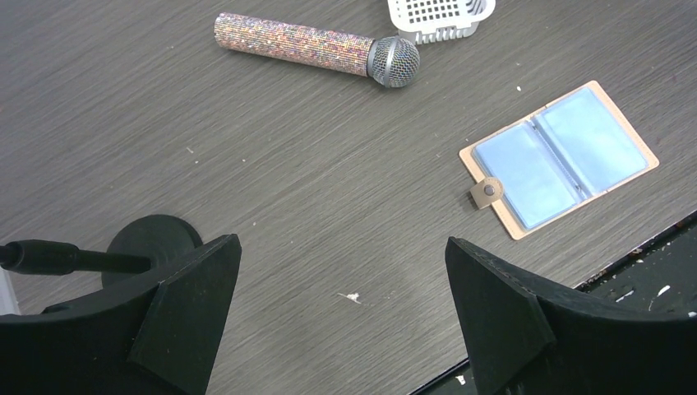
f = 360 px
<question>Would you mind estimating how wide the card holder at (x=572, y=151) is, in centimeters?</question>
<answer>Something like 10.1 cm.</answer>
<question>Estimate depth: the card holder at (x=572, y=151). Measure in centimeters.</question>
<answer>Somewhere near 33.9 cm.</answer>
